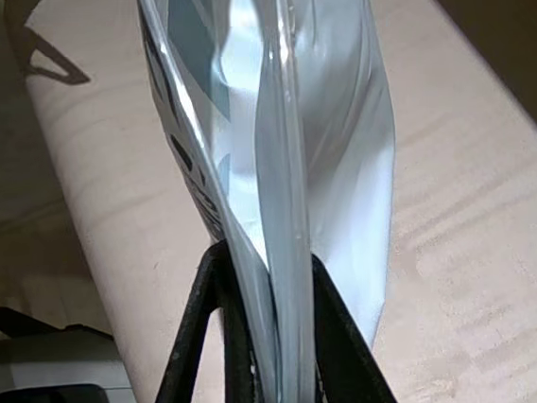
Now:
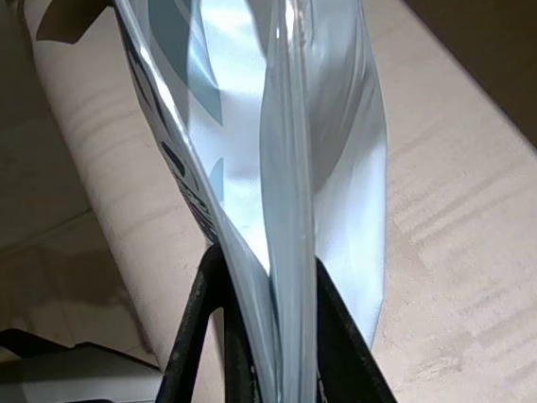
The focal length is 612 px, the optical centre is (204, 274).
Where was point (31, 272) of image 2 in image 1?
[27, 248]
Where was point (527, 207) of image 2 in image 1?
out of view
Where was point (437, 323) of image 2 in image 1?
[432, 340]
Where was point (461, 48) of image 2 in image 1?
[476, 29]
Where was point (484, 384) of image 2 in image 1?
out of view
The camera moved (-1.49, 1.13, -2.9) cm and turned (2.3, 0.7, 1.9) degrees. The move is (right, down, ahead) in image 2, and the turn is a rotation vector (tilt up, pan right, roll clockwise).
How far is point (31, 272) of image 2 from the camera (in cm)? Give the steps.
Match in image 1: (27, 248)
Lens distortion: small
Without the rotation = (27, 248) rotated by (-2.3, -0.7, -1.9) degrees = (19, 279)
Parallax in x = 19 - 31 = -12 px
Pixels from centre = 19 - 204 = -185 px
Depth = (focal length * move right - pixels from centre * move ahead) / parallax = (612 * (-1.49) - (-185) * (-2.9)) / (-12) = (-911.88 - 536.5) / (-12) = -1448.38 / (-12) = 120.7 cm
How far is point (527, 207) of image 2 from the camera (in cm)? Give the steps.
Match in image 1: out of view, so can't triangulate
Depth by eye: about 28.8 cm
